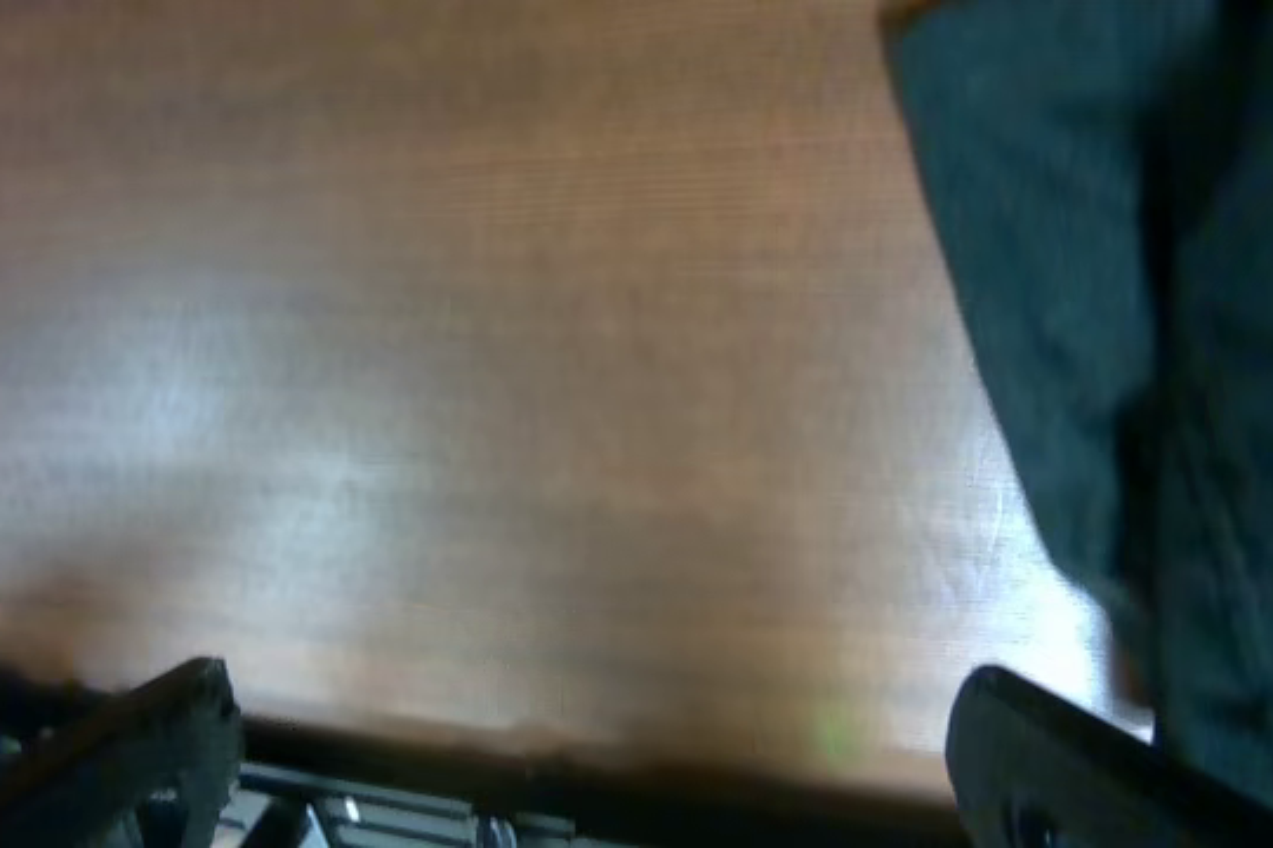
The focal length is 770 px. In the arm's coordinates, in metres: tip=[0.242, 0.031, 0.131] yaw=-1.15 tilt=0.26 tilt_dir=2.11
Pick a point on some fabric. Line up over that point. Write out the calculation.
Fabric: pixel (1132, 126)
Where the gripper would land: (724, 329)
Error right in the picture ≈ 0.085 m
Error up in the picture ≈ 0.058 m
Picture right, in the arm's axes = (cos(yaw), sin(yaw)) = (cos(-1.15), sin(-1.15)) = (0.408, -0.913)
Picture up, in the arm's axes = (-sin(yaw), cos(yaw)) = (0.913, 0.408)
Move = error right * picture right + error up * picture up = 0.085 * (0.408, -0.913) + 0.058 * (0.913, 0.408) = (0.088, -0.054) m
Goal = tip + move = (0.242, 0.031) + (0.088, -0.054) = (0.330, -0.023) m
Length of the move = sqrt(0.088^2 + (-0.054)^2) = 0.103 m
Already lined up (within 0.02 m)? 0.103 >= 0.02, so no
